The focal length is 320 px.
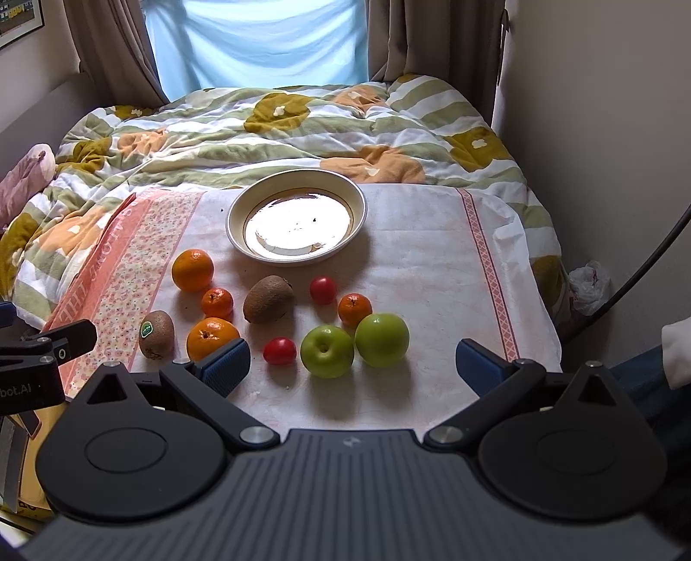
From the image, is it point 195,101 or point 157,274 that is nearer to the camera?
point 157,274

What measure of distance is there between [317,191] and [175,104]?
1.342 meters

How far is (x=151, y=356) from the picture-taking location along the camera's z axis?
0.311m

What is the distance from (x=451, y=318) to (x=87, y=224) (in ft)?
3.506

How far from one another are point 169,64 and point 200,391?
6.360 feet

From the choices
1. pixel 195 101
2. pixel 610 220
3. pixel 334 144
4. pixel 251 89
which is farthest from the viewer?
pixel 195 101

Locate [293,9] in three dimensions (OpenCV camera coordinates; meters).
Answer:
(-0.272, -1.245, 1.168)

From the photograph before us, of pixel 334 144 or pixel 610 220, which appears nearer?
pixel 610 220

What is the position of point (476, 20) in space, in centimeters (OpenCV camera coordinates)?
(55.0, -107.6, 101.3)

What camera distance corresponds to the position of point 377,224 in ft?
1.536

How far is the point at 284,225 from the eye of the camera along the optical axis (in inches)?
18.17

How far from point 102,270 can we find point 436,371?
526 millimetres

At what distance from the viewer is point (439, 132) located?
40.51 inches

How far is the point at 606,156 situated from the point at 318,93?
1.113 meters

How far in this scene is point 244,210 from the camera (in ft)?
1.548

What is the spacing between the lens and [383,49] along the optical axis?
115.4cm

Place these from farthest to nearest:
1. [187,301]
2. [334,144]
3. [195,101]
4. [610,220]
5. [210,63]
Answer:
1. [210,63]
2. [195,101]
3. [334,144]
4. [610,220]
5. [187,301]

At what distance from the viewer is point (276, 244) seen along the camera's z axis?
17.31 inches

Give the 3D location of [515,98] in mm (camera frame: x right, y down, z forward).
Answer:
(700, -716, 1098)

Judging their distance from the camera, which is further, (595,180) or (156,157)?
(156,157)

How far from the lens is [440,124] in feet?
3.417

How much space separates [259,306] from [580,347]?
0.917 m

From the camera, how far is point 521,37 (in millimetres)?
916
